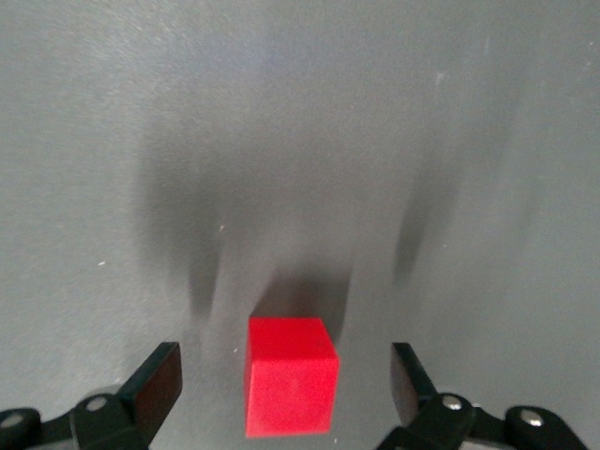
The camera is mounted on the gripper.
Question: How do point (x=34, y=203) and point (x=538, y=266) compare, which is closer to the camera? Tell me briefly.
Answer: Point (x=34, y=203).

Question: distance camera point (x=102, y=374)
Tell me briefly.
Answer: 0.161 m or so.

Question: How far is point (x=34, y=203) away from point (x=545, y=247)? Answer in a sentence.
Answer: The distance is about 0.231 m.

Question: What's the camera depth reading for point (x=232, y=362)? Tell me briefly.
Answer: Around 0.171 m.

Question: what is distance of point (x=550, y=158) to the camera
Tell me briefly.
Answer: Roughly 0.174 m from the viewpoint.

